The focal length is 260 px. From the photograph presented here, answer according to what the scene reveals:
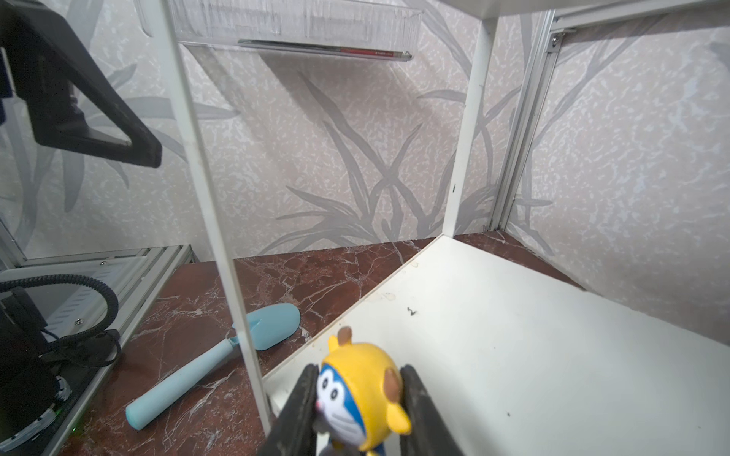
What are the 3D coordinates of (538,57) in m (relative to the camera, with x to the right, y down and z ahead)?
(0.356, -0.315, 0.500)

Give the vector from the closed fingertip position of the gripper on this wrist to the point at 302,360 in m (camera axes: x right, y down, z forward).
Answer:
(-0.027, 0.015, 0.044)

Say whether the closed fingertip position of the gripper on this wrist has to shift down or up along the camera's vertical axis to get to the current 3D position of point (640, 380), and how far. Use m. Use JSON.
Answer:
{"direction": "down", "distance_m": 0.022}

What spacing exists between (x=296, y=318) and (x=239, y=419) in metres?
0.13

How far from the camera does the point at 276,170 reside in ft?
1.69

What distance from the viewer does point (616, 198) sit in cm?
42.0

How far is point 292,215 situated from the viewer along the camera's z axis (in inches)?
22.19

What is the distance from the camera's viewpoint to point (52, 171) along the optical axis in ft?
1.46

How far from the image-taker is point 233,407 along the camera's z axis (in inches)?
10.82

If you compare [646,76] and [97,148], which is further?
[646,76]

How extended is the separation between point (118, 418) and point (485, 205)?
0.73m

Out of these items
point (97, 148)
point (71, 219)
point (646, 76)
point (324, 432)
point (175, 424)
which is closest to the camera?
point (324, 432)

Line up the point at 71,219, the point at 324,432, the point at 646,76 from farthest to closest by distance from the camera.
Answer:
the point at 71,219 > the point at 646,76 > the point at 324,432

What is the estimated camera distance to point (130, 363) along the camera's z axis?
1.040 feet

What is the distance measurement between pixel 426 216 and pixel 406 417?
1.945 feet

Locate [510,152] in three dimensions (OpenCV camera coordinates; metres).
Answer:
(0.350, -0.162, 0.579)

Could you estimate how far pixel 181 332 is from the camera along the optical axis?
35.6 cm

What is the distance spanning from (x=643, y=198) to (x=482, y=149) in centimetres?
27.6

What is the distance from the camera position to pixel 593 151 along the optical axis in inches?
17.49

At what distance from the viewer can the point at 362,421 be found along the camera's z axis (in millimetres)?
72

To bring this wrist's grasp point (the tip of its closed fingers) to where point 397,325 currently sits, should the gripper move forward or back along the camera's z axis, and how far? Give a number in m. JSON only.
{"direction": "forward", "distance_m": 0.066}

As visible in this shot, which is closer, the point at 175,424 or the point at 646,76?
the point at 175,424

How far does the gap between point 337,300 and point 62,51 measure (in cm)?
36.1

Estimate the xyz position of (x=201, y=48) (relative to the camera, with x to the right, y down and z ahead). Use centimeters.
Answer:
(-24.7, -27.3, 41.2)

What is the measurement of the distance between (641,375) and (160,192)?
0.65m

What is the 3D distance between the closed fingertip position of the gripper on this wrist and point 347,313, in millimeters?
74

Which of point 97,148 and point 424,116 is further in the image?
point 424,116
